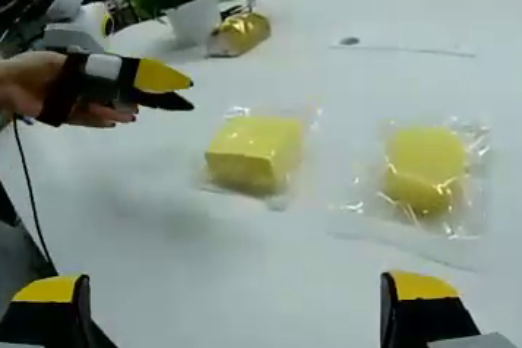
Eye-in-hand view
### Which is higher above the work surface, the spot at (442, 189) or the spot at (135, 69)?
The spot at (135, 69).

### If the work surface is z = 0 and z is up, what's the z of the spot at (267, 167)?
1.3 inches.

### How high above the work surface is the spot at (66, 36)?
8.1 inches.

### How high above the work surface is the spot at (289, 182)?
0.0 inches.

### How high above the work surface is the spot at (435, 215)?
0.0 inches.

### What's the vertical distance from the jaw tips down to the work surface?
4.0 inches.

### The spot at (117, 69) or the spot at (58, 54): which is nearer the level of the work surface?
The spot at (117, 69).

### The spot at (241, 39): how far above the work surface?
1.2 inches.

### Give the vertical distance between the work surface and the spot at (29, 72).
7.6 inches.

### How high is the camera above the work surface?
8.6 inches.

